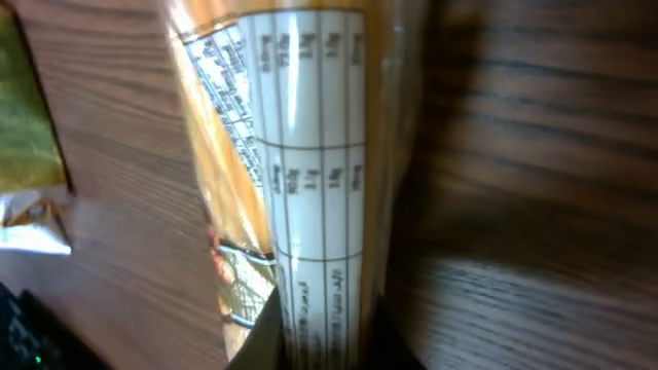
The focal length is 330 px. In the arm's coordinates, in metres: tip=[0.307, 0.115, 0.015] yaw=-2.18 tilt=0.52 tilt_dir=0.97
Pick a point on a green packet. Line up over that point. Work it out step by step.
Green packet: at (33, 174)
Spot straight below the gripper: (364, 256)
Offset right in the picture ≈ -0.232 m
Offset up in the picture ≈ -0.015 m, after correcting for the viewing angle (in raw pixels, the point is above the landing spot)
Picture right, in the arm's axes = (cos(yaw), sin(yaw)) = (cos(-2.18), sin(-2.18)) = (-0.572, -0.820)
Picture up, in the arm's axes = (-sin(yaw), cos(yaw)) = (0.820, -0.572)
Move = offset right * picture right + offset up * picture up = -0.232 * (-0.572, -0.820) + (-0.015) * (0.820, -0.572) = (0.120, 0.199) m
Goal = tip + move = (0.307, 0.115) + (0.120, 0.199) = (0.427, 0.314) m
Distance to move = sqrt(0.120^2 + 0.199^2) = 0.232 m
Lined up already (within 0.02 m)? 0.232 >= 0.02, so no
